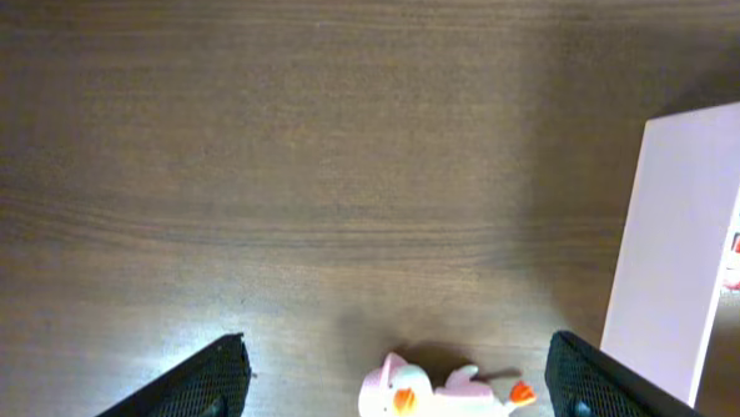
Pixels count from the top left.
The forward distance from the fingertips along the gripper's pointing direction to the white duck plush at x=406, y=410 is 11.7 cm.
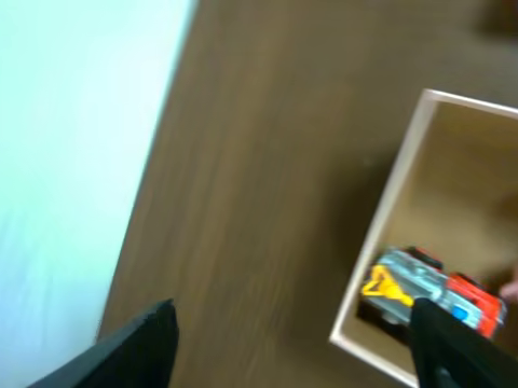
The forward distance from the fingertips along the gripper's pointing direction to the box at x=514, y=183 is 20.2 cm.
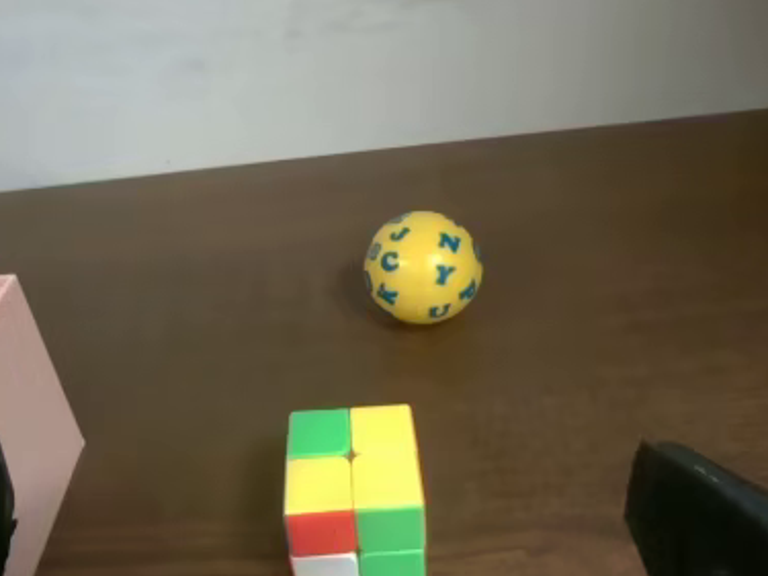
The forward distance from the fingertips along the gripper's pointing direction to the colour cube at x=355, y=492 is 10.2 cm.
